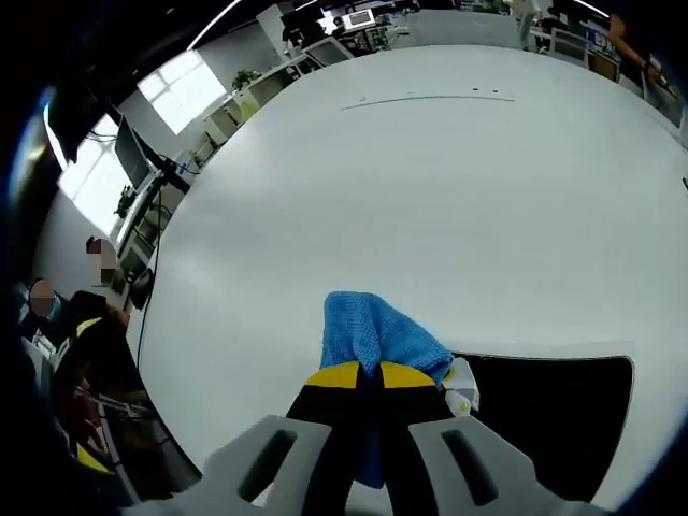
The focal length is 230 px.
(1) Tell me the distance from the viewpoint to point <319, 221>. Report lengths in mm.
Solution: 215
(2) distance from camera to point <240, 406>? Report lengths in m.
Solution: 0.149
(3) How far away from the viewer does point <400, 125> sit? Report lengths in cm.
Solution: 25.8
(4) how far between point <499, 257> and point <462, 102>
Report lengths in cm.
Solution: 26.6
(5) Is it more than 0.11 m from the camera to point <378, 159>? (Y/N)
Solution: Y
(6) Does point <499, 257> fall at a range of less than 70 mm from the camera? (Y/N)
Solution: N
